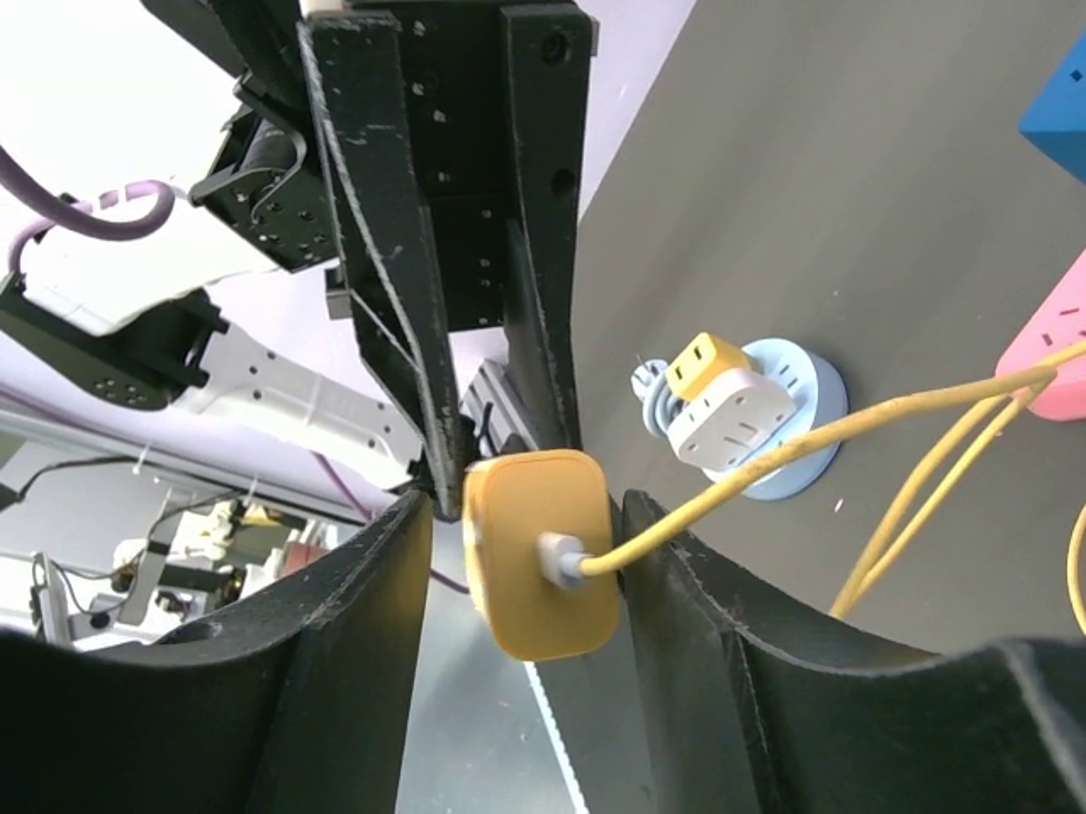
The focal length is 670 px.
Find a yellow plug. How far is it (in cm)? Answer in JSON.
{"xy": [706, 356], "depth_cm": 40.5}
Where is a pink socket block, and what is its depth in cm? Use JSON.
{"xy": [1058, 326], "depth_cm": 27.8}
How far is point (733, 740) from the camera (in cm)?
6.7
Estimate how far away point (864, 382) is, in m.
0.39
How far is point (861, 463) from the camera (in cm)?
37.3
